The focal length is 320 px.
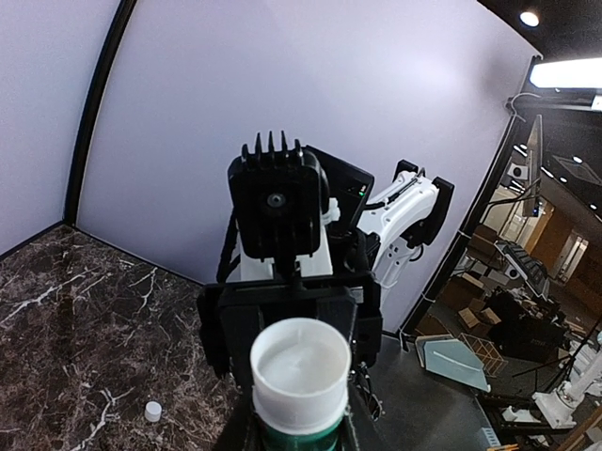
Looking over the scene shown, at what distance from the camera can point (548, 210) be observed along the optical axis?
427.5 centimetres

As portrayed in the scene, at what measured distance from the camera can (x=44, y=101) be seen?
0.508 meters

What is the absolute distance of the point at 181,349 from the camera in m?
0.541

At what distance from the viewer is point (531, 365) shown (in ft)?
9.077

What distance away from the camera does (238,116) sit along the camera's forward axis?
700 millimetres

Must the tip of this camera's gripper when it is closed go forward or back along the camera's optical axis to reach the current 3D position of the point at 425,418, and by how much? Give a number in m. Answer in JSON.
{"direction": "back", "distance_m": 0.026}

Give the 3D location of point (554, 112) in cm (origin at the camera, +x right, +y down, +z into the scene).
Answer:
(55.5, -24.3, 49.9)

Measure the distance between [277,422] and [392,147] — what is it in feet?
2.383

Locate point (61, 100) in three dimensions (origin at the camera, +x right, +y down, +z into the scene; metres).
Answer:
(-0.524, -0.287, 0.562)

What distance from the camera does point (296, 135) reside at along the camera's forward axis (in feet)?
2.332

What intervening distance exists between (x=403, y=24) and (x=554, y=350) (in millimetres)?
4156

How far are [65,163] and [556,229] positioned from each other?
604.6 cm

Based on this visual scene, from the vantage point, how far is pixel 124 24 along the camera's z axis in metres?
0.613

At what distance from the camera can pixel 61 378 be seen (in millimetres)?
360

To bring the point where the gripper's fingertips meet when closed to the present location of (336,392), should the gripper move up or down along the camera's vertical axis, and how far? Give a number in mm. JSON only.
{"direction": "up", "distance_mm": 18}

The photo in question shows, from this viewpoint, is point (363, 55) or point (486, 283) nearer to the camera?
point (363, 55)

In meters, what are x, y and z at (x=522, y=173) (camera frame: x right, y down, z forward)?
(0.589, -0.138, 0.679)

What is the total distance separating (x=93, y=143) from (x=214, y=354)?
0.779 metres

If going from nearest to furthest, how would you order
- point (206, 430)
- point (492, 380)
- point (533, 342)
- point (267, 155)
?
point (267, 155), point (206, 430), point (492, 380), point (533, 342)

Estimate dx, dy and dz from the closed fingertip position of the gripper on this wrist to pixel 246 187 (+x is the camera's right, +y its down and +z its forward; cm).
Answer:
(-2.1, -7.0, 3.4)

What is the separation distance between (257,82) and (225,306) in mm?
635

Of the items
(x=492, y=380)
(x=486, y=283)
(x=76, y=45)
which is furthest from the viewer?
(x=486, y=283)

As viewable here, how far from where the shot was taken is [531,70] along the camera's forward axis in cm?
50.9

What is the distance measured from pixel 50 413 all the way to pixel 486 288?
13.723 ft

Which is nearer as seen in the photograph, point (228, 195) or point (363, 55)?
point (363, 55)

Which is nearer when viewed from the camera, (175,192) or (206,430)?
(206,430)

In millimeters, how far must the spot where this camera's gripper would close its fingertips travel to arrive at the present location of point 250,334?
55
